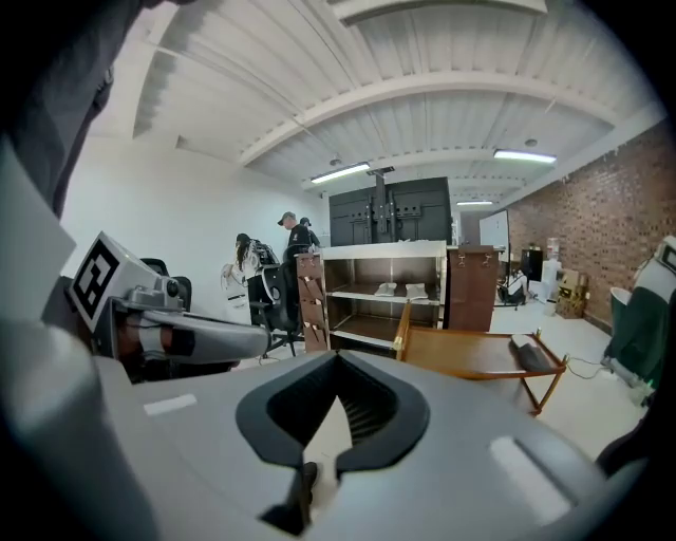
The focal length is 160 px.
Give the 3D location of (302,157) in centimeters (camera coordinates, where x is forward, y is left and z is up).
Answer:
(258.2, 68.2, 209.5)

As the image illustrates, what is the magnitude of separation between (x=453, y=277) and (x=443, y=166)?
11.865 feet

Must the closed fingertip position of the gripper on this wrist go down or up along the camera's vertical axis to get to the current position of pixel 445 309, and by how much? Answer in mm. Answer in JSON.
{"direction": "down", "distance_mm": 150}

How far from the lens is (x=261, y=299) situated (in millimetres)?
1692

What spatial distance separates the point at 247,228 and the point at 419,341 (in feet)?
9.229

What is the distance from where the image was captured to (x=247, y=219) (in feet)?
7.966

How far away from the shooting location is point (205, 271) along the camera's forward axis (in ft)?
6.057

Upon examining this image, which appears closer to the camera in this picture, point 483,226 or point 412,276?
point 412,276

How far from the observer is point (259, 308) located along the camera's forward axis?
4.542 feet

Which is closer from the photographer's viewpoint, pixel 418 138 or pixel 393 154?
pixel 418 138

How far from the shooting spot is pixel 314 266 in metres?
1.113

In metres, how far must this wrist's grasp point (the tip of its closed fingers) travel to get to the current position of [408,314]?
0.628

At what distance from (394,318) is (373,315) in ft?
0.628

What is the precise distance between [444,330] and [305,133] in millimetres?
2878

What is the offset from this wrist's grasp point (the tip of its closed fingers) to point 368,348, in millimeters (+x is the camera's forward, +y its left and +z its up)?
(1205, -261, -632)

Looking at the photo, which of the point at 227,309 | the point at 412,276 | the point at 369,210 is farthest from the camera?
the point at 227,309

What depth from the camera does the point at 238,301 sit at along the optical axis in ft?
6.702

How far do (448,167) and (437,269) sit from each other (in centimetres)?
337.9

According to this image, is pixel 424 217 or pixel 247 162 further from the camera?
pixel 247 162

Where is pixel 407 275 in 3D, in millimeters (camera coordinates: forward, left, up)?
(1192, -531, -39)

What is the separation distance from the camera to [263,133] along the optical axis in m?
1.807

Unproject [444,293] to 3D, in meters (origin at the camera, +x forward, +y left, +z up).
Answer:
(0.699, -0.515, -0.113)

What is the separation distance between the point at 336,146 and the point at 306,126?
2.910 ft

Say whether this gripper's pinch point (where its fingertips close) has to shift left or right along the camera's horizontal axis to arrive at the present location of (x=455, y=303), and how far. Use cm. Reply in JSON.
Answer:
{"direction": "right", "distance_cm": 60.5}

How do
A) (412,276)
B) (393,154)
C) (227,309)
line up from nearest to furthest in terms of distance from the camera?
(412,276), (227,309), (393,154)

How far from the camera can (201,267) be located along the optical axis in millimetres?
1798

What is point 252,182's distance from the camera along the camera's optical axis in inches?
97.62
